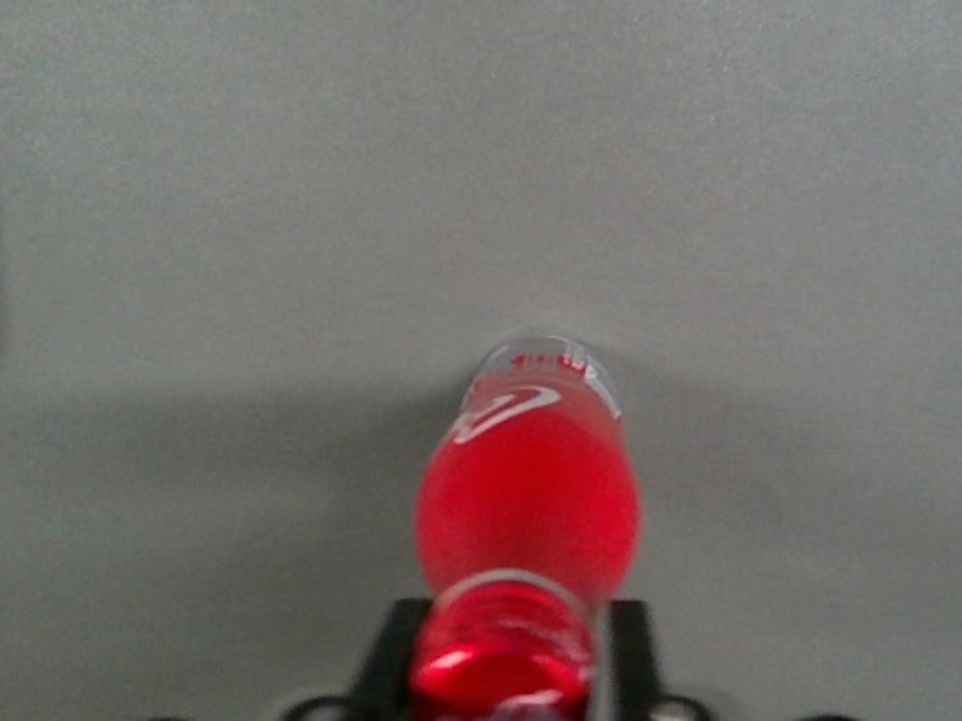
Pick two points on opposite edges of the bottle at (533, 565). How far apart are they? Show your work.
Actual size ≈ 4.2 cm
Endpoints: (421, 561), (626, 569)
Size in the image = √((626 − 421)² + (569 − 561)²) = 205 px
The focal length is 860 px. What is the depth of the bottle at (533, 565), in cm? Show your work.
Depth = focal length × actual size / size in the image = 860 × 4.2 / 205 = 17.6 cm
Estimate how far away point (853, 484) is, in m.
0.30
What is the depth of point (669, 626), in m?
0.31
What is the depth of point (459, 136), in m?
0.28
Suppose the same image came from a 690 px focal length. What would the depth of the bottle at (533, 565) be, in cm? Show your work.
Depth = focal length × actual size / size in the image = 690 × 4.2 / 205 = 14.1 cm
